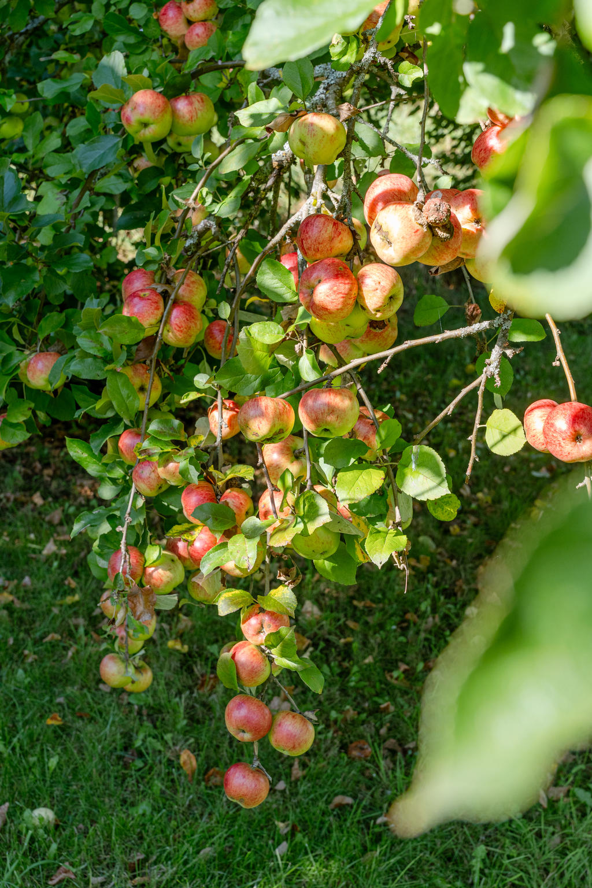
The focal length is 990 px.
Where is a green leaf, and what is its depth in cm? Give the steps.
Pixel: (422, 473)
Opposite edges: (407, 447), (436, 498)
Span in pixels = sqrt((436 - 407)^2 + (498 - 447)^2) = 59 px
Actual span ≈ 5.9 cm
Depth = focal length * actual span / span in pixels = 990 * 5.9 / 59 = 99.0 cm
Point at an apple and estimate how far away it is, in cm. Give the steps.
Pixel: (467, 219)
Opposite edges: (466, 188), (470, 258)
Span in pixels = sqrt((470 - 466)^2 + (258 - 188)^2) = 70 px
Actual span ≈ 7.1 cm
Depth = focal length * actual span / span in pixels = 990 * 7.1 / 70 = 100.4 cm
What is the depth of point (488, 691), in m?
0.42
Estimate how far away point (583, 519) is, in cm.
42.3
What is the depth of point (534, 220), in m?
0.43
